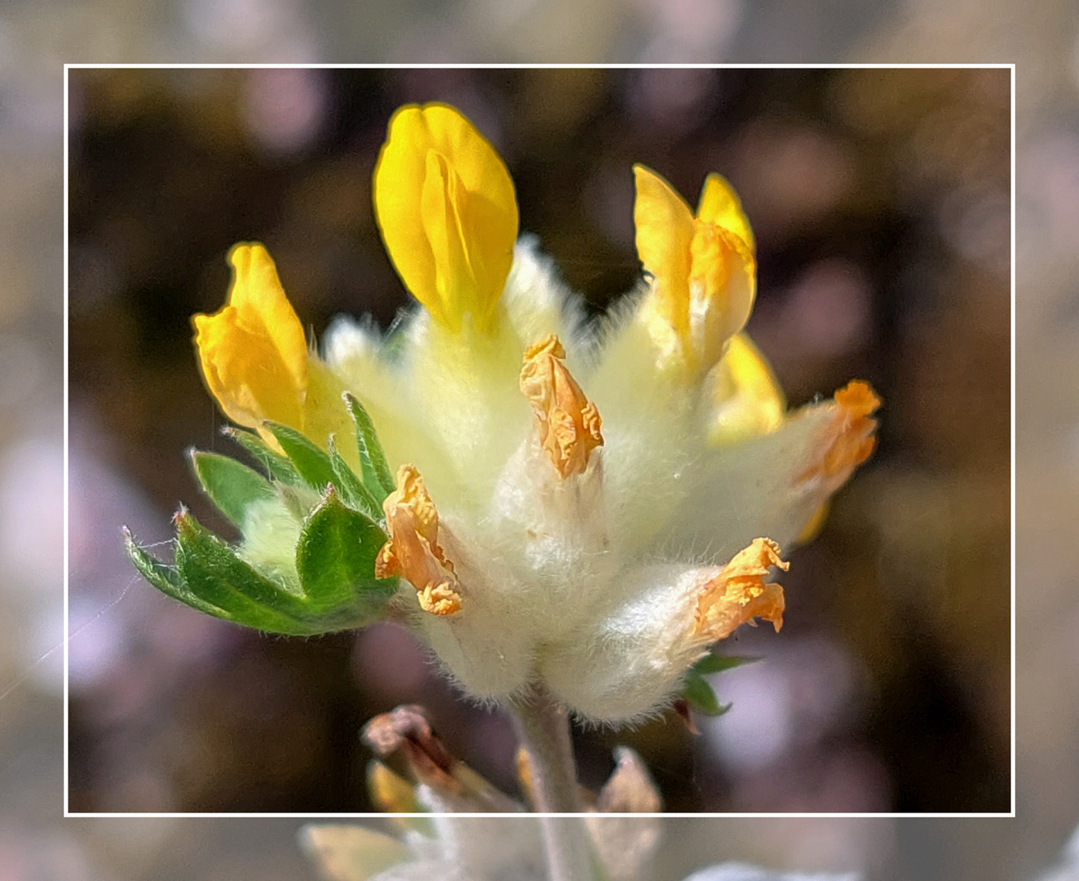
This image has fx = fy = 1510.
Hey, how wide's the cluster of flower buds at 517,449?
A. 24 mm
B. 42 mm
A

